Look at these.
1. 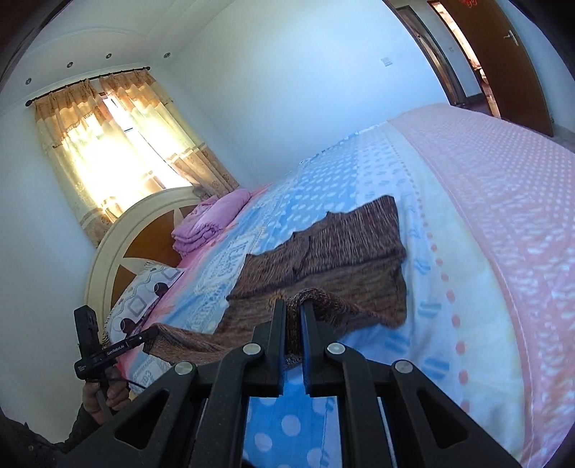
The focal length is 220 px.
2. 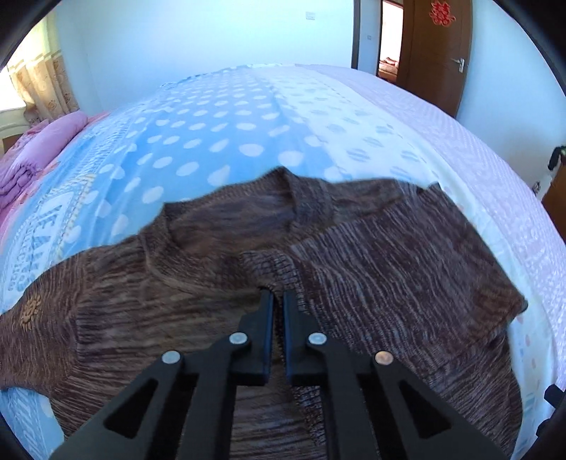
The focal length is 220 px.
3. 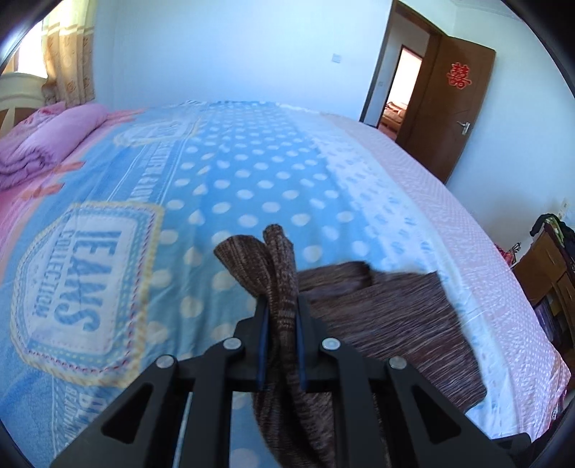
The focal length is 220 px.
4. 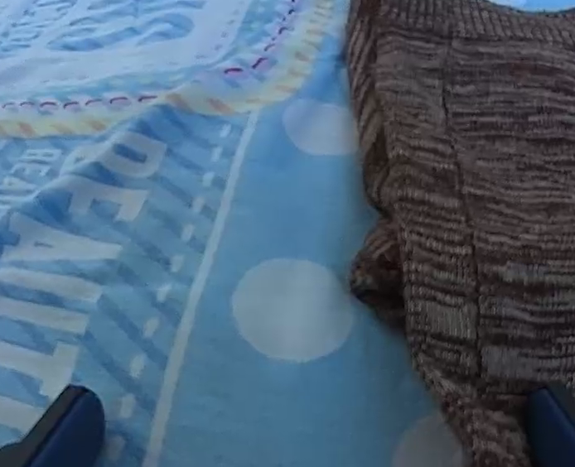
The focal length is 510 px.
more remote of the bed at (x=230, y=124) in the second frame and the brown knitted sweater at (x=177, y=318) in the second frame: bed
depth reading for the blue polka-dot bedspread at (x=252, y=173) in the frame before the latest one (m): 0.5
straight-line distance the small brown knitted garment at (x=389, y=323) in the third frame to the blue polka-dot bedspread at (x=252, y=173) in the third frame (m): 0.4
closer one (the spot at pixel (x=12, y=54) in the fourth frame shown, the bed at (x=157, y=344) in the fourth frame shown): bed at (x=157, y=344) in the fourth frame shown
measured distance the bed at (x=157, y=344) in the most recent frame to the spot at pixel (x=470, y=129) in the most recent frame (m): 0.1
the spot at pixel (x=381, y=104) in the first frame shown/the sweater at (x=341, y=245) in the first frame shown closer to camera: sweater at (x=341, y=245) in the first frame shown
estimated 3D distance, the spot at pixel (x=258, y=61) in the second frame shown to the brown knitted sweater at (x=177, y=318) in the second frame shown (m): 2.1
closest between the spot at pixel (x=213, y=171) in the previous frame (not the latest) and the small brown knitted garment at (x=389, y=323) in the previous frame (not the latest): small brown knitted garment at (x=389, y=323) in the previous frame (not the latest)
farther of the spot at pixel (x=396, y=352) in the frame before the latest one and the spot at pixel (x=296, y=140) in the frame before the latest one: spot at pixel (x=296, y=140) in the frame before the latest one
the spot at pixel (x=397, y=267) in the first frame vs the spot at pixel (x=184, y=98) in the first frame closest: spot at pixel (x=397, y=267) in the first frame
